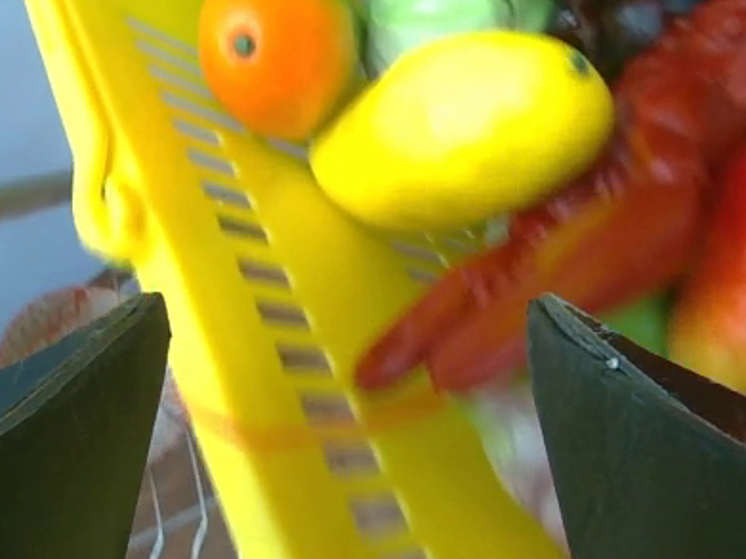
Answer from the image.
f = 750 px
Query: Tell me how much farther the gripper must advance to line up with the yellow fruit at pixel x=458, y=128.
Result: 8 centimeters
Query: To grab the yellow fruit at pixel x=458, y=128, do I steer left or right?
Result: right
